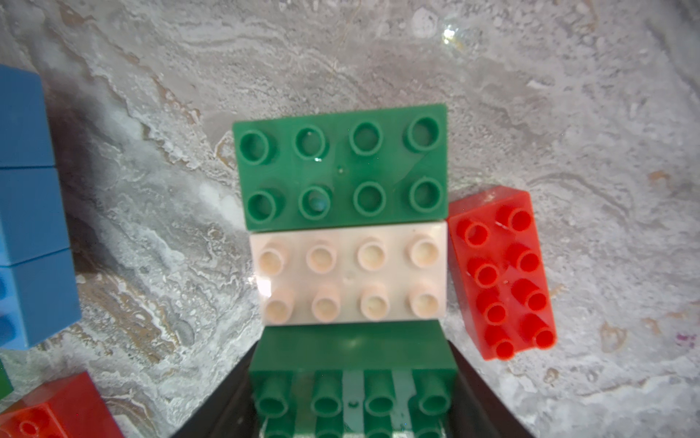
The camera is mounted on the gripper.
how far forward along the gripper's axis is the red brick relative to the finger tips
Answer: 1.8cm
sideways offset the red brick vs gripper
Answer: 6.1cm right
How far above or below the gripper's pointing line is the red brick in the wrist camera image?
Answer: 2.3cm up
